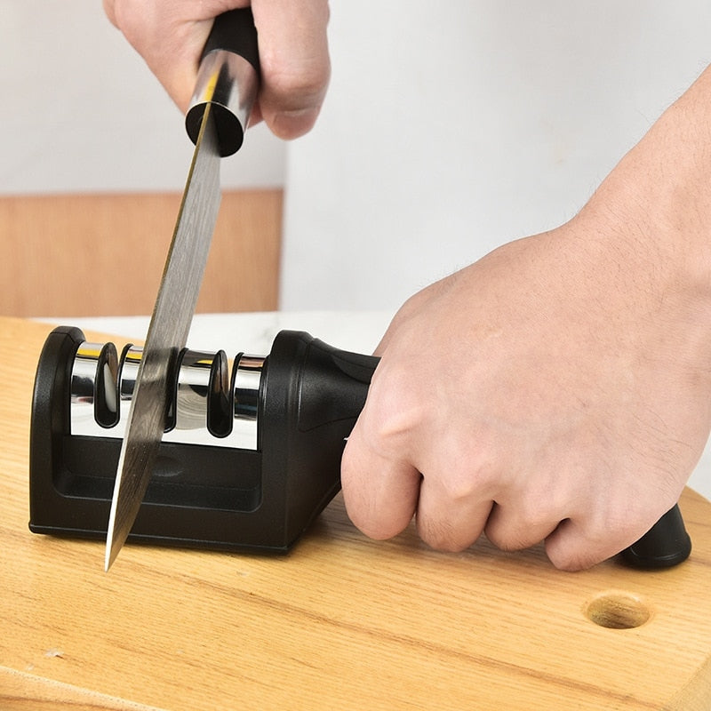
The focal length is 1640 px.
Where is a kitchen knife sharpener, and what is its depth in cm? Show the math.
Location: (216, 446)
Opposite edges: (34, 424), (678, 508)
Apparent size = √((678 - 34)² + (508 - 424)²) = 649 px
Actual size ≈ 19.5 cm
Distance from the camera = focal length · actual size / apparent size = 1640 · 19.5 / 649 = 49.3 cm
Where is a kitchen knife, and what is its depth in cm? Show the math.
Location: (185, 252)
Opposite edges: (105, 568), (247, 8)
Apparent size = √((247 - 105)² + (568 - 8)²) = 578 px
Actual size ≈ 17.8 cm
Distance from the camera = focal length · actual size / apparent size = 1640 · 17.8 / 578 = 50.5 cm
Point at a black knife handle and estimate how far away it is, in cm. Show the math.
Location: (227, 80)
Opposite edges: (220, 155), (238, 9)
Apparent size = √((238 - 220)² + (155 - 9)²) = 147 px
Actual size ≈ 4.8 cm
Distance from the camera = focal length · actual size / apparent size = 1640 · 4.8 / 147 = 53.6 cm
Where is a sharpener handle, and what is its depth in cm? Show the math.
Location: (347, 403)
Opposite edges: (283, 331), (688, 555)
Apparent size = √((688 - 283)² + (555 - 331)²) = 463 px
Actual size ≈ 13.8 cm
Distance from the camera = focal length · actual size / apparent size = 1640 · 13.8 / 463 = 48.9 cm
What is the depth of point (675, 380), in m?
0.465
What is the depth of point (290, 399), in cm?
48.4
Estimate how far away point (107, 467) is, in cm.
49.9
